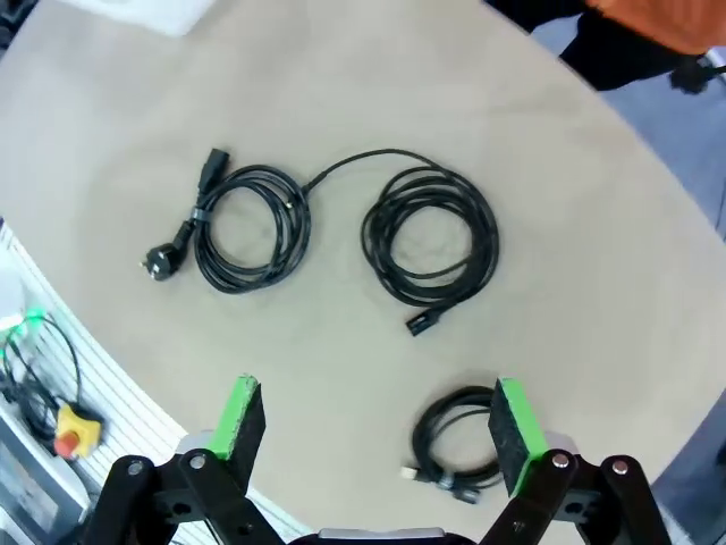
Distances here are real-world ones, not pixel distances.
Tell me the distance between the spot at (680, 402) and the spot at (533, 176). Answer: 33.9 cm.
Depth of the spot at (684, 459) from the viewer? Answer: 123.8 cm.
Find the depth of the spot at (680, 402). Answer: 39.1 cm.
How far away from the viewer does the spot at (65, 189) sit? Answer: 43.1 cm.
